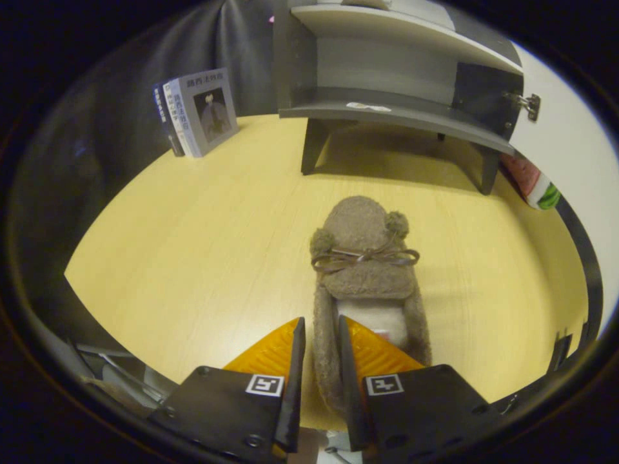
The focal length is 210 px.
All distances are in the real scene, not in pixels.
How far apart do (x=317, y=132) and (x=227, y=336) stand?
1.101ft

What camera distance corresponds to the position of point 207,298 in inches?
8.07

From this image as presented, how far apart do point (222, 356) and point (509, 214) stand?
0.49 metres

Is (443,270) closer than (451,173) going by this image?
Yes

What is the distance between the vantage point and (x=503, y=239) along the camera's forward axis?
22.1 cm

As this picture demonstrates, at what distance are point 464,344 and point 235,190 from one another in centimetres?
38.4

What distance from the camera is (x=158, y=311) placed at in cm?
19.3

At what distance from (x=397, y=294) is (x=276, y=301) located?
0.12 meters

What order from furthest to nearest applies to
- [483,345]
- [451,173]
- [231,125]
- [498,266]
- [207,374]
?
[231,125] → [451,173] → [498,266] → [483,345] → [207,374]

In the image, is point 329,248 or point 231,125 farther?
point 231,125

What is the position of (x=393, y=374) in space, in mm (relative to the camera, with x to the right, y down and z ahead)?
(33, 67, 62)

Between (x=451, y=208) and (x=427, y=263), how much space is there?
4.92 inches

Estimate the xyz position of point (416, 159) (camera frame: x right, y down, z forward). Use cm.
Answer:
(20.2, -16.3, 34.6)

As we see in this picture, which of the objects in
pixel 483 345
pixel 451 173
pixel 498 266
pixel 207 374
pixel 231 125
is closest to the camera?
pixel 207 374

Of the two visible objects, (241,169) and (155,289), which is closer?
(155,289)

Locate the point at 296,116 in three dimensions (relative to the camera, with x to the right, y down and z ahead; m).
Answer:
(-0.019, -0.158, 0.216)

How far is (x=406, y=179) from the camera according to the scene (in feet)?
1.01

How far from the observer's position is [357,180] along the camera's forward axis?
0.31 metres

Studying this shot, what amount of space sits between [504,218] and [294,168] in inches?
15.03

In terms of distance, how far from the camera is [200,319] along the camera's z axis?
7.46 inches

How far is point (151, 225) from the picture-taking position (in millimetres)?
284

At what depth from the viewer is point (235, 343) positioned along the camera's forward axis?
17.3cm

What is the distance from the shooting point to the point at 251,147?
40.4 centimetres
